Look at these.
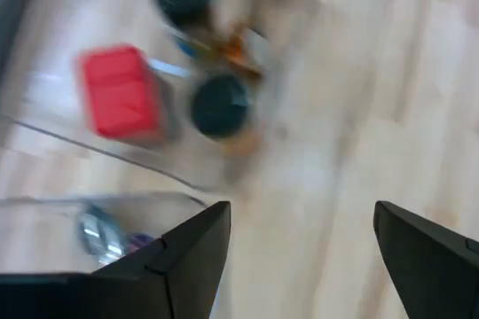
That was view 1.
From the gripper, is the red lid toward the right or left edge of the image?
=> left
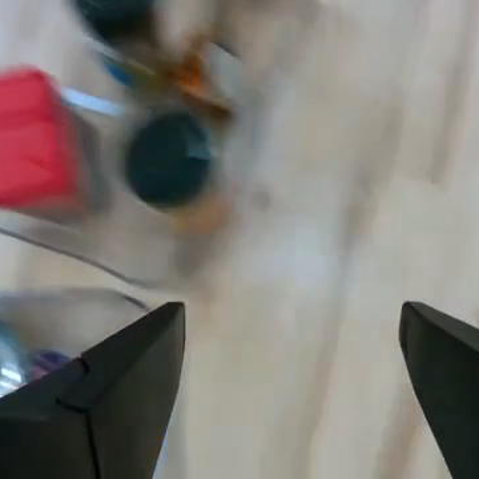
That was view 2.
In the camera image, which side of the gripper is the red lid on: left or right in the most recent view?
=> left
